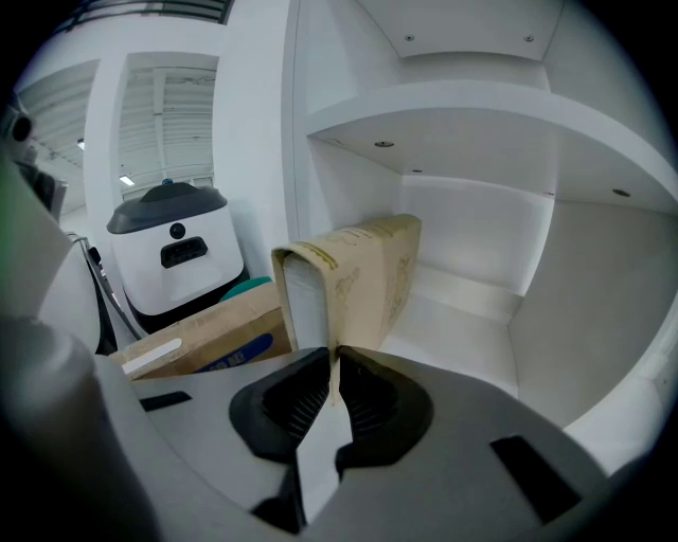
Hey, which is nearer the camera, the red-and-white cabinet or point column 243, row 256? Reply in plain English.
This photo doesn't show any red-and-white cabinet.

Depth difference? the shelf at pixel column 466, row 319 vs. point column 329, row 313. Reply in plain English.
It's 5.6 inches deeper.

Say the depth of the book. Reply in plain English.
Roughly 4.6 inches.

